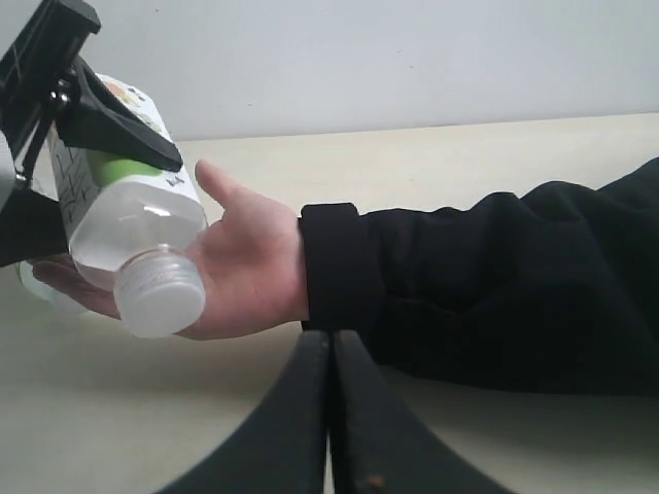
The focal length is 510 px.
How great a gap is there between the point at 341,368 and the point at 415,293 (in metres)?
0.18

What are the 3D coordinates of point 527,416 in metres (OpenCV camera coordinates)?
(0.122, 0.116, 0.313)

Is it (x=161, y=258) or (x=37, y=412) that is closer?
(x=161, y=258)

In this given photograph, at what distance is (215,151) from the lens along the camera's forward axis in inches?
25.62

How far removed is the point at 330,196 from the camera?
543 mm

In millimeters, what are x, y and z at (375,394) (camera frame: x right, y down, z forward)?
(8, 29, 87)

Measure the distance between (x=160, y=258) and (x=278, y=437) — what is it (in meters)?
0.18

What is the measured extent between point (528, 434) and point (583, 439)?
0.03 m

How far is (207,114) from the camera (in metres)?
0.67

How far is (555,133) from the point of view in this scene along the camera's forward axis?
2.097ft

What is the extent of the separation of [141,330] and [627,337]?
229 mm

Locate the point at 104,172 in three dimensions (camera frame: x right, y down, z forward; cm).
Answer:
(-10.6, -2.6, 24.2)

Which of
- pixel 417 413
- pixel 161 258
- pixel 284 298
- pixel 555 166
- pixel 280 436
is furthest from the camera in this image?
pixel 555 166

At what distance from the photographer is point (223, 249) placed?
0.29 m

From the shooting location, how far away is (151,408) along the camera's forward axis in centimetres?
33.2

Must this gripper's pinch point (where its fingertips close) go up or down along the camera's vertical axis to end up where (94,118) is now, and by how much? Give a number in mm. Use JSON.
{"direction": "up", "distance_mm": 84}

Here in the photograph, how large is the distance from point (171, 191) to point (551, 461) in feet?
0.84

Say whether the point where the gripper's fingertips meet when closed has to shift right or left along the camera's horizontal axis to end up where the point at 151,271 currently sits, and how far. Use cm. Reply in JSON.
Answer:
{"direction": "left", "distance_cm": 8.2}

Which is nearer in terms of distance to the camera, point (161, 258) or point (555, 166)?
point (161, 258)

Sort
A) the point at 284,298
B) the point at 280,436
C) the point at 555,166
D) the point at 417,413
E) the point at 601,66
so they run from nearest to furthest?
1. the point at 280,436
2. the point at 284,298
3. the point at 417,413
4. the point at 555,166
5. the point at 601,66

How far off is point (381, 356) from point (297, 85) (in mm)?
443

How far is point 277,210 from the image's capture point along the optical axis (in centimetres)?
29.1

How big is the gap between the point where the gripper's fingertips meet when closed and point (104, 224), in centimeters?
16.3

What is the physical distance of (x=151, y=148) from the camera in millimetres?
253

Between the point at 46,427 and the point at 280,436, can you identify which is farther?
the point at 46,427

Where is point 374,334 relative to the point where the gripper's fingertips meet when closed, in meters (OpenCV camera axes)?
(0.024, 0.027, 0.163)

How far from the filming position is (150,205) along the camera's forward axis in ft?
0.80
